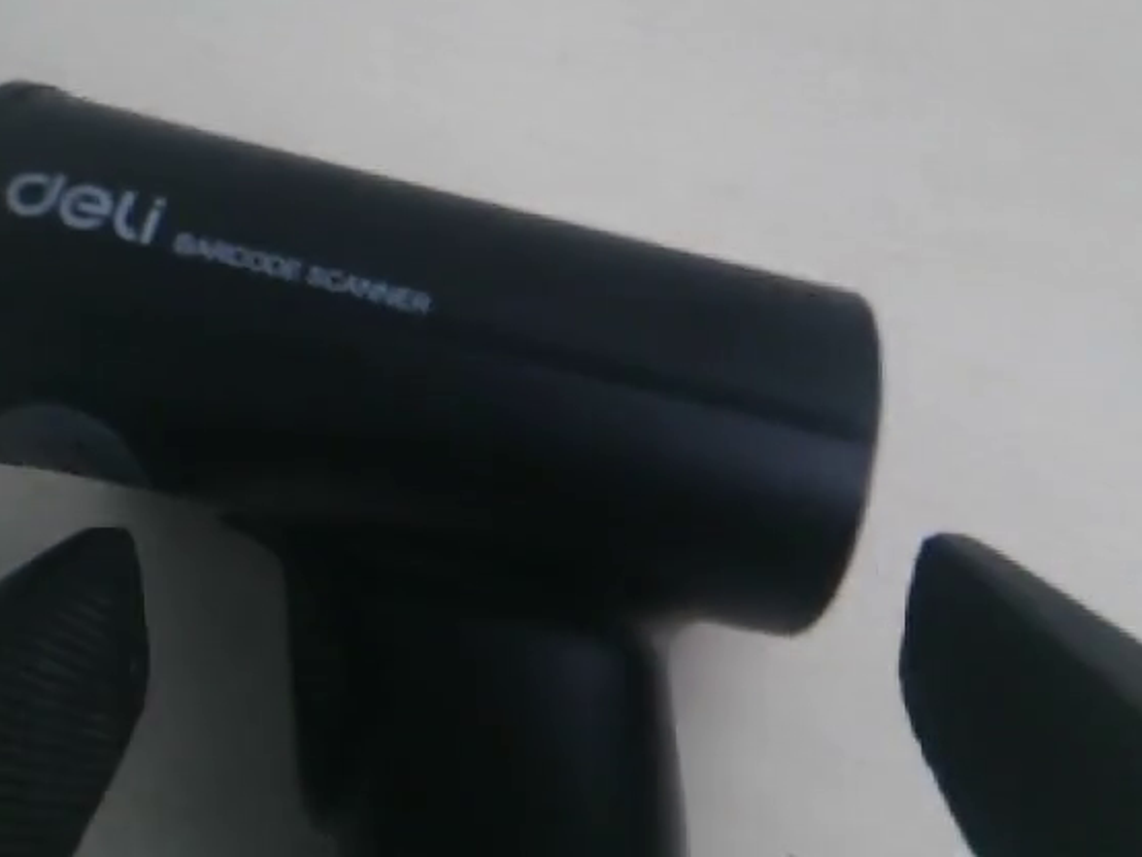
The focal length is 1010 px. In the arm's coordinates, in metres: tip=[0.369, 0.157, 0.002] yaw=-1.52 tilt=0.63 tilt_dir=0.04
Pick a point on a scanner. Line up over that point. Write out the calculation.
Scanner: pixel (384, 365)
Spot straight below the gripper: (518, 591)
Error right in the picture ≈ -0.013 m
Error up in the picture ≈ 0.020 m
Picture right, in the arm's axes = (cos(yaw), sin(yaw)) = (cos(-1.52), sin(-1.52)) = (0.051, -0.999)
Picture up, in the arm's axes = (-sin(yaw), cos(yaw)) = (0.999, 0.051)
Move = error right × picture right + error up × picture up = -0.013 × (0.051, -0.999) + 0.020 × (0.999, 0.051) = (0.019, 0.014) m
New position = tip + move = (0.369, 0.157) + (0.019, 0.014) = (0.388, 0.171) m
Distance to move = √(0.019² + 0.014²) = 0.024 m
Lined up already (within 0.02 m)? 0.024 ≥ 0.02, so no
